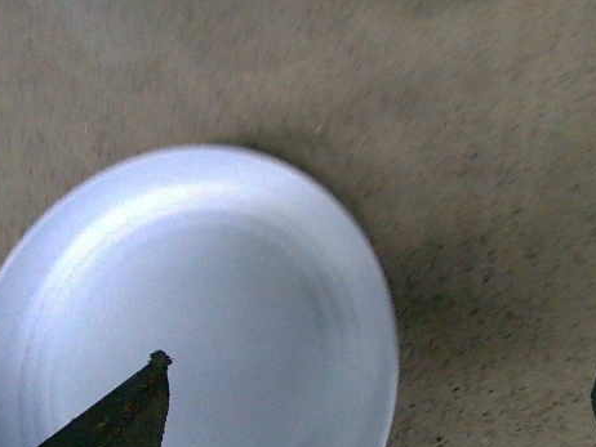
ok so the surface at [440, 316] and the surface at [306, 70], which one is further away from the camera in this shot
The surface at [306, 70].
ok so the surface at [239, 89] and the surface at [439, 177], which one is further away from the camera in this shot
The surface at [239, 89].
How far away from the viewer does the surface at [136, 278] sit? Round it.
28 centimeters.
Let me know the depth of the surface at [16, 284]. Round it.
28 centimeters.
